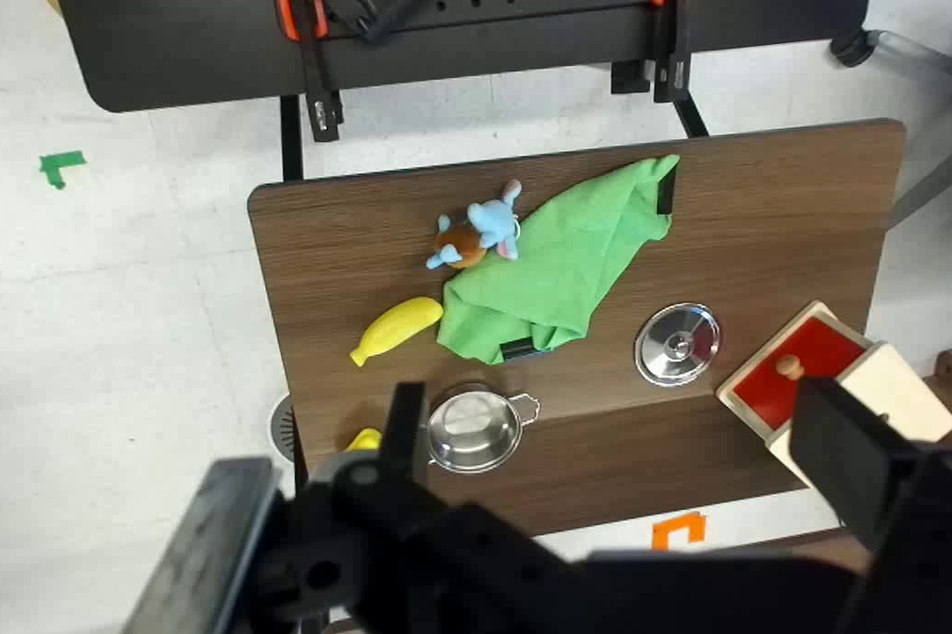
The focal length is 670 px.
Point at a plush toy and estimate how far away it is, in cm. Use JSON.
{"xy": [465, 239], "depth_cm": 60.4}
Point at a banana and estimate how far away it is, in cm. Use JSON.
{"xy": [412, 314], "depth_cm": 64.6}
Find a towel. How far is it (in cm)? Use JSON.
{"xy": [513, 300], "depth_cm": 64.3}
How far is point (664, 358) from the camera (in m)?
0.728
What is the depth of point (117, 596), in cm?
163.1
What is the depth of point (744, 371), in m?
0.750
